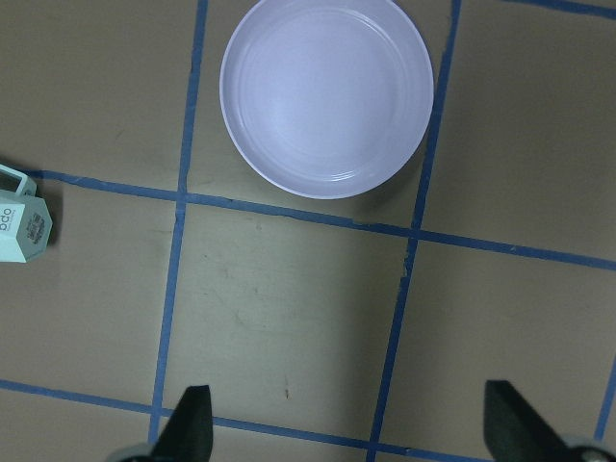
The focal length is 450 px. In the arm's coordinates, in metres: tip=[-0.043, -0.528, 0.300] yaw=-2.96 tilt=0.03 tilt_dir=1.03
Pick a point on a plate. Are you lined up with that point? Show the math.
Plate: pixel (328, 87)
Spot straight below the gripper: (329, 249)
Offset right in the image ≈ 0.000 m
Offset up in the image ≈ 0.163 m
Image right, in the arm's axes = (cos(yaw), sin(yaw)) = (cos(-2.96), sin(-2.96)) = (-0.984, -0.181)
Image up, in the arm's axes = (-sin(yaw), cos(yaw)) = (0.181, -0.984)
Move = offset right · image right + offset up · image up = 0.000 · (-0.984, -0.181) + 0.163 · (0.181, -0.984) = (0.030, -0.160) m
Target = tip + move = (-0.043, -0.528) + (0.030, -0.160) = (-0.013, -0.688) m
Distance to move = √(0.030² + (-0.160)²) = 0.163 m
Lined up (within 0.02 m)? 0.163 ≥ 0.02, so no
